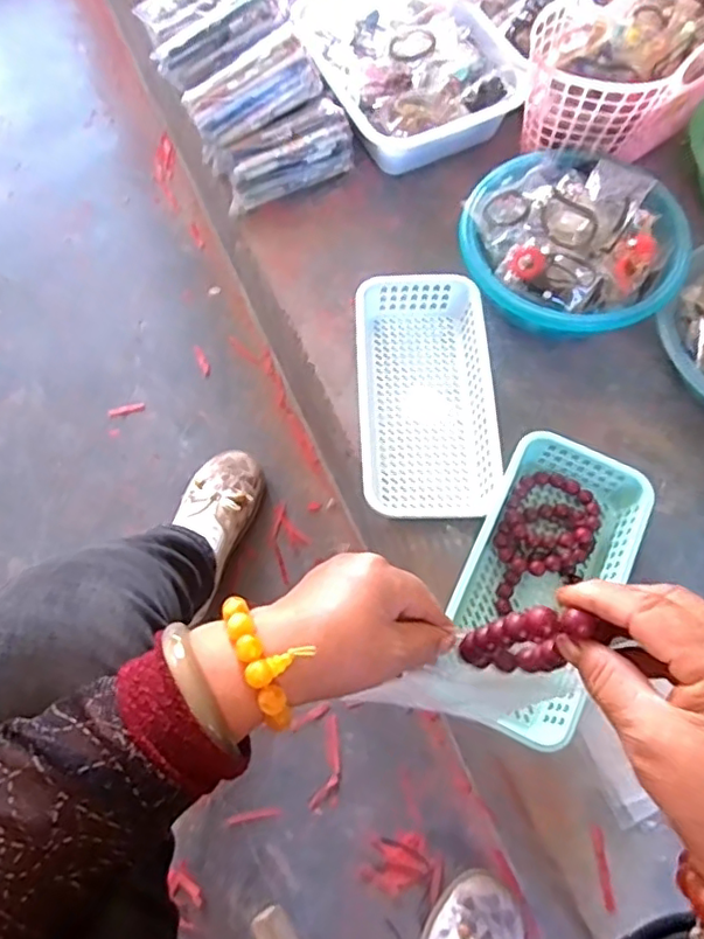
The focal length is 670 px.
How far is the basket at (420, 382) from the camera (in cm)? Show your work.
Edge pixels: (421, 274), (434, 519)
Physical size ≈ 24.9 cm
Apparent size = √((434 − 421)² + (519 − 274)²) = 245 px
Depth = focal length × physical size ÷ apparent size = 670 × 24.9 ÷ 245 = 68.1 cm
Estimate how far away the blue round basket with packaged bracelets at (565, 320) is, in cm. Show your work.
Edge pixels: (458, 244), (692, 244)
Physical size ≈ 24.4 cm
Apparent size = 692 − 458 = 234 px
Depth = focal length × physical size ÷ apparent size = 670 × 24.4 ÷ 234 = 69.9 cm
